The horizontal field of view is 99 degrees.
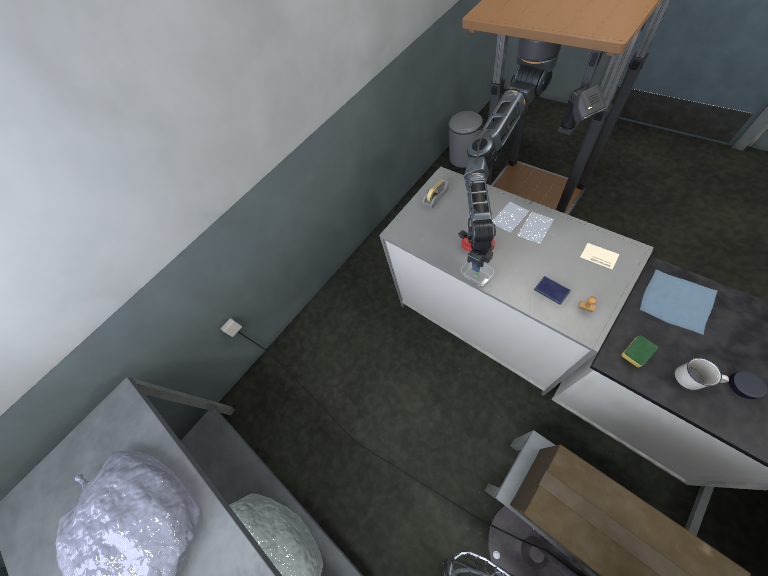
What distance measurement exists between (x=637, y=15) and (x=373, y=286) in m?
1.815

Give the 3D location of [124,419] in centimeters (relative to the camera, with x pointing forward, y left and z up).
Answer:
(135.6, 106.9, -54.2)

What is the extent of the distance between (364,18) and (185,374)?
2092mm

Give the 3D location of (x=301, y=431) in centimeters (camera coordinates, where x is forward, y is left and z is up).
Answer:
(198.7, 49.8, -86.6)

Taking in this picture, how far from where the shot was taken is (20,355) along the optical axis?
1.193 metres

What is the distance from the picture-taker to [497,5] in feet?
4.109

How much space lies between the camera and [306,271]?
2.229 meters

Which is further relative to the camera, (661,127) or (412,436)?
(661,127)

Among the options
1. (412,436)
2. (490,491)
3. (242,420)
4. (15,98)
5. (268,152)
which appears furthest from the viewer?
(242,420)

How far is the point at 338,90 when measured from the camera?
5.649 ft

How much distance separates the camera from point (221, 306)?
180.3 cm

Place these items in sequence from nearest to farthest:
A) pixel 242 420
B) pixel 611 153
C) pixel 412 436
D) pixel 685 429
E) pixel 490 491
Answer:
pixel 685 429
pixel 490 491
pixel 412 436
pixel 242 420
pixel 611 153

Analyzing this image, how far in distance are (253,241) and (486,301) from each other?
122.8 centimetres

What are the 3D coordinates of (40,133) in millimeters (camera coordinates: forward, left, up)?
(968, 1010, 454)

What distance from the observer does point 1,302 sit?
1082 mm

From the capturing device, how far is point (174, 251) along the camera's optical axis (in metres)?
1.453

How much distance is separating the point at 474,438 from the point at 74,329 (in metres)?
1.902

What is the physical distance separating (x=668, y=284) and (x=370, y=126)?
1.715 meters

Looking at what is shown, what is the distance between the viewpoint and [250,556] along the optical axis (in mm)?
1049

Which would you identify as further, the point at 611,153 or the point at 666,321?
the point at 611,153

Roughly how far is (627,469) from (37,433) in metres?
2.664

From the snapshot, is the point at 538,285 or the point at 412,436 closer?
the point at 538,285

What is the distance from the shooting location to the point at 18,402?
1.258m
